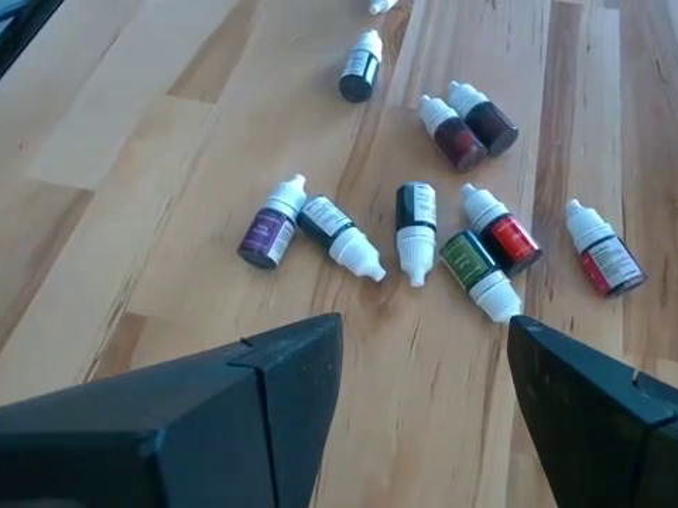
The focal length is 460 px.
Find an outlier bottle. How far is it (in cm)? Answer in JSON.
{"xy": [325, 223], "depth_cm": 20.5}
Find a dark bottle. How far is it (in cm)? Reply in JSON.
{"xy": [495, 129], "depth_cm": 23.3}
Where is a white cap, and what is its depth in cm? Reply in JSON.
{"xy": [588, 227], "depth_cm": 20.8}
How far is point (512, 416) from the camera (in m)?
0.186
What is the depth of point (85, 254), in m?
0.218
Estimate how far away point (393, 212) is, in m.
0.228
